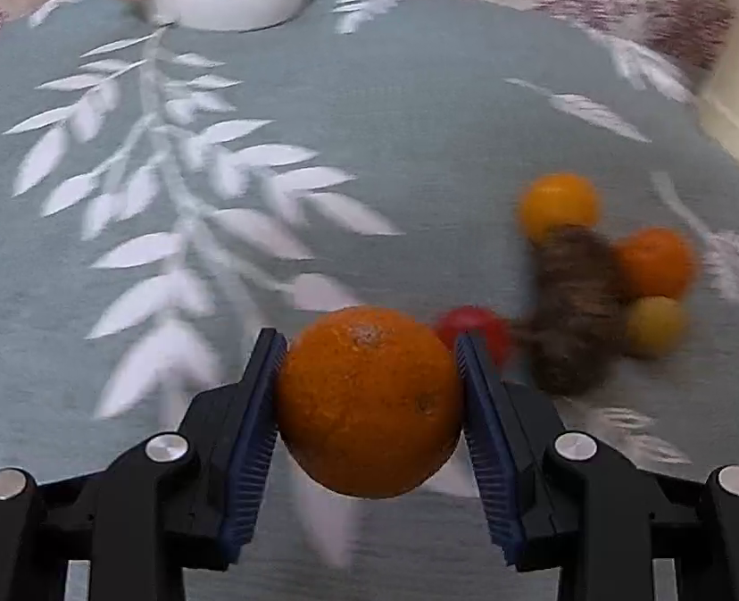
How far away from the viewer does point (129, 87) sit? 28.3 cm
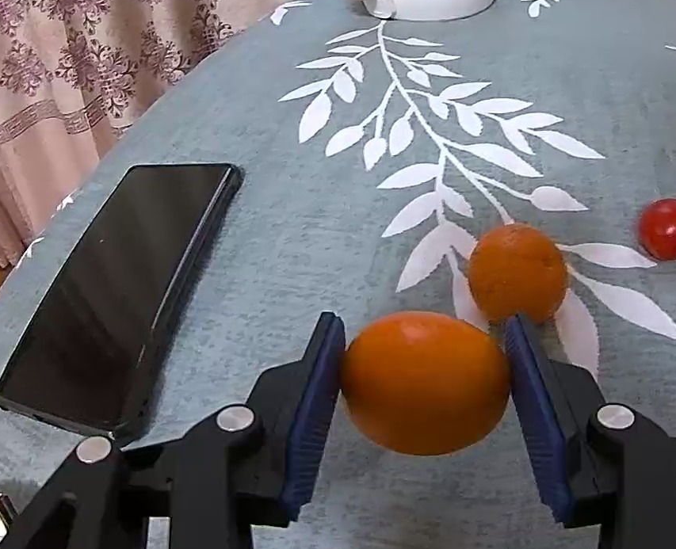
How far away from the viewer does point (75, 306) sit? 20.3 cm
